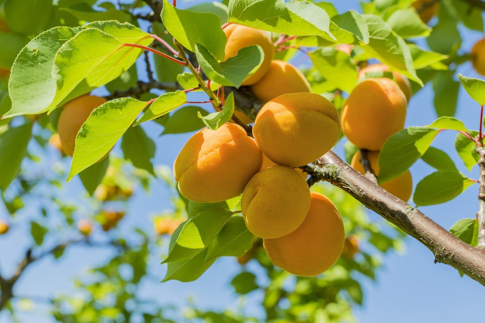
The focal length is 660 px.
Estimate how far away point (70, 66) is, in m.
0.33
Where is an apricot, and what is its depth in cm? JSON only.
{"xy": [217, 164], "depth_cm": 35.3}
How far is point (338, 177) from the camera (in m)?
0.39
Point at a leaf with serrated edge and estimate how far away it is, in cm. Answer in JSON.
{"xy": [103, 131], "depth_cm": 35.4}
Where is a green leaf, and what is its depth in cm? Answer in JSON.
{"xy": [36, 72], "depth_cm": 33.5}
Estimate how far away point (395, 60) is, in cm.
47.0
